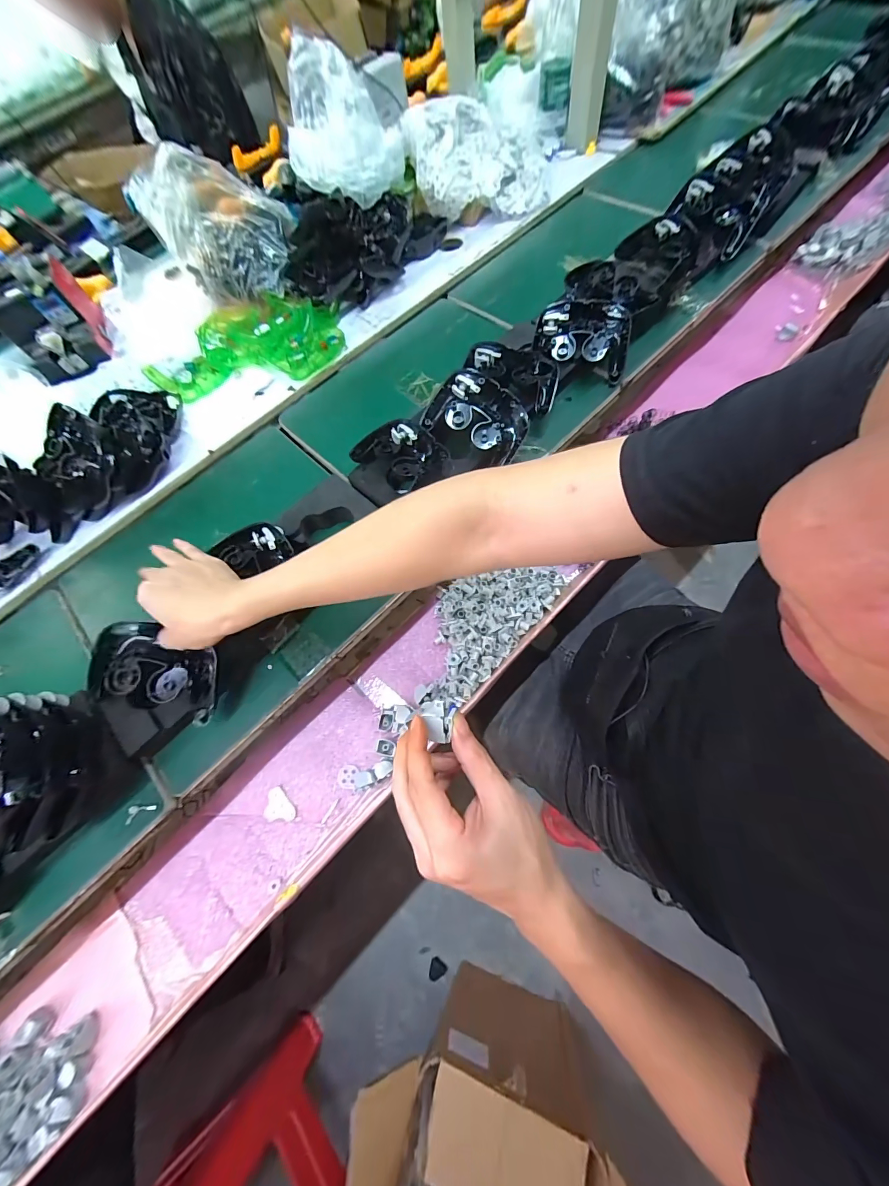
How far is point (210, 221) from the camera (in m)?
0.594
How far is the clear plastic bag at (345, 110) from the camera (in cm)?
69.8
